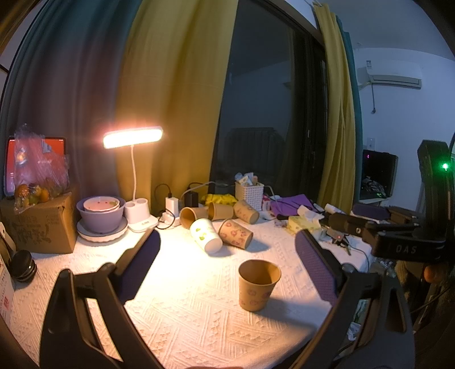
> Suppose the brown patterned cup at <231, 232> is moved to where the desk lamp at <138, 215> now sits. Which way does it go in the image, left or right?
left
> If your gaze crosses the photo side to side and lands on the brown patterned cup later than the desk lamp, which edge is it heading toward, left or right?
right
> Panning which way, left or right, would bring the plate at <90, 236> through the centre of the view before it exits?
left
